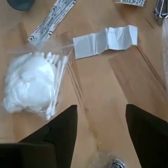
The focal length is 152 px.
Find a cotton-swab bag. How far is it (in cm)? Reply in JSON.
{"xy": [31, 86], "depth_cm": 16.9}
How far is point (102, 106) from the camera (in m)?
0.17
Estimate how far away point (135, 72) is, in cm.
16.5
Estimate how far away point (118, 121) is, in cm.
16.0
